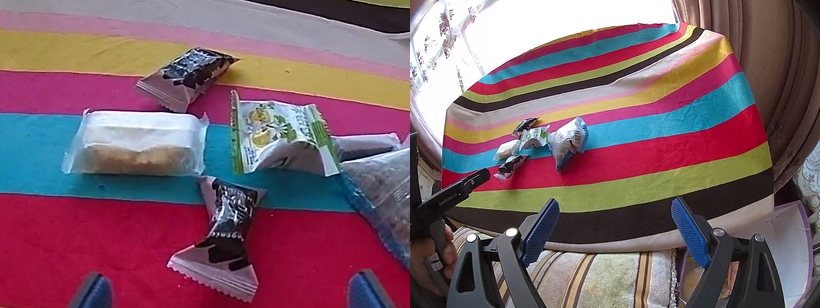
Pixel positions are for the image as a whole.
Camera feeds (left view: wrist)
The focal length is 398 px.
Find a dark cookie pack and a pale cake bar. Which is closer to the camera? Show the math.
Dark cookie pack: pixel (224, 232), depth ~ 17.4 cm
Pale cake bar: pixel (138, 143), depth ~ 21.8 cm
Depths: 17.4 < 21.8
Closer: dark cookie pack
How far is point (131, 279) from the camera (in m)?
0.188
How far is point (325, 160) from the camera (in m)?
0.245
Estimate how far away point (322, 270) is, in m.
0.211
